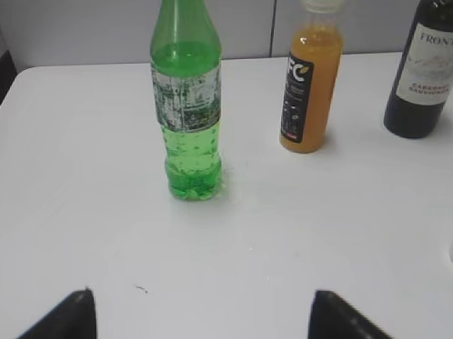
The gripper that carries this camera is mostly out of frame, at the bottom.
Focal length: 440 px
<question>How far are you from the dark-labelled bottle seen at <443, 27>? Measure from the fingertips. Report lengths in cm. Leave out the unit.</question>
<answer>41.7</answer>
